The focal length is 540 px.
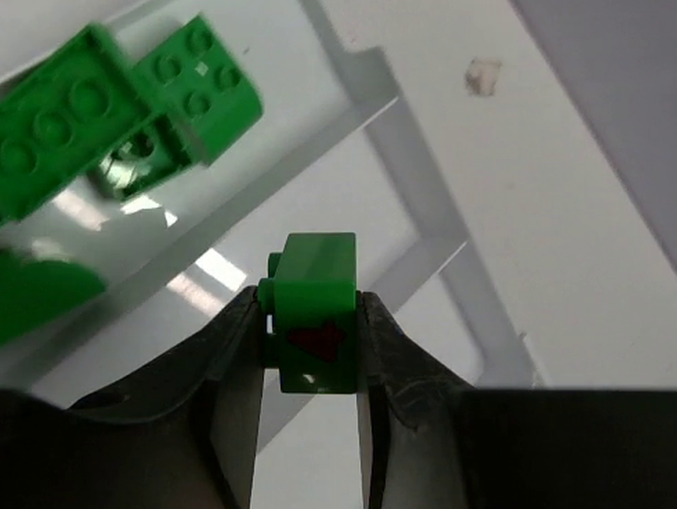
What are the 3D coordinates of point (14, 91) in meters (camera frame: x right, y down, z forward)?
(-0.097, -0.049, 0.159)

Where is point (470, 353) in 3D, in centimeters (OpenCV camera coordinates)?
(7.9, 5.9, 32.6)

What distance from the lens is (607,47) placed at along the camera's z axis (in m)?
0.316

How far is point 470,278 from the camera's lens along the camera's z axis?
0.954 ft

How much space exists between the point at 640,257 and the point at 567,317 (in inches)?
4.10

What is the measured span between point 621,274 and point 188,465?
42.3 centimetres

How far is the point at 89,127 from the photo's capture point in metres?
0.167

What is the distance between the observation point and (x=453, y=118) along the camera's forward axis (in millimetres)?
303

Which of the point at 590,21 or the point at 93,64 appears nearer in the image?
the point at 93,64

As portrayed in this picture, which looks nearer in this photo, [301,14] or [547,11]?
[301,14]

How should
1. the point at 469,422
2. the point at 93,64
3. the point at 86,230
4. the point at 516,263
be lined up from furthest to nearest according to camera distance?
the point at 516,263, the point at 86,230, the point at 93,64, the point at 469,422

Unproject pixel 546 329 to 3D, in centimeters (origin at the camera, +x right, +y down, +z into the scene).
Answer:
(14.3, 5.2, 37.5)

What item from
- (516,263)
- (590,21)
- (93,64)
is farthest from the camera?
(516,263)

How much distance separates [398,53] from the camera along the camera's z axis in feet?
0.904

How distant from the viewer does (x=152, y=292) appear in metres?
0.188

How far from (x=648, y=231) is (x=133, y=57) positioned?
412mm

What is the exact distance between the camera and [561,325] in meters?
0.384

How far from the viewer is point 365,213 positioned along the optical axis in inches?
10.69

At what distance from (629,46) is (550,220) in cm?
11.4

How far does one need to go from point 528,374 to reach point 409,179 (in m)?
0.131

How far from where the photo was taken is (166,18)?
0.205 meters

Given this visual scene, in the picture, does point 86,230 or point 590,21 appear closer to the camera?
point 86,230

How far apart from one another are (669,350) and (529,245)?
234 mm
